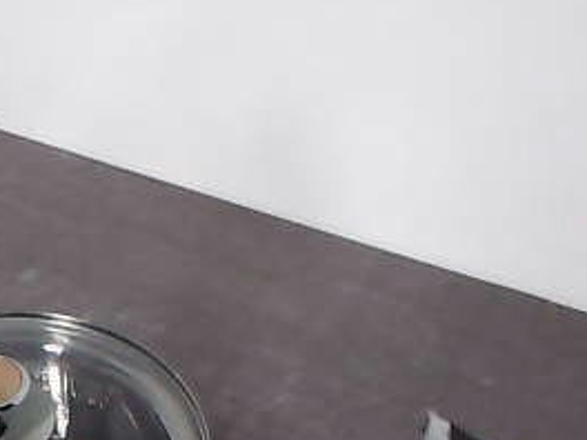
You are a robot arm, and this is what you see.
Under 50 centimetres from the camera, the spot at (468, 294)? Return a boolean. false
Depth reading at the spot at (205, 123)? Reply in plain English. Somewhere near 94.9 centimetres.
How far is the spot at (130, 156) from me, looking through this camera? Reply in plain English. It's about 100.0 centimetres away.
What's the z-distance of the spot at (336, 72) from the camera? Reply in plain English. The depth is 87.5 centimetres.
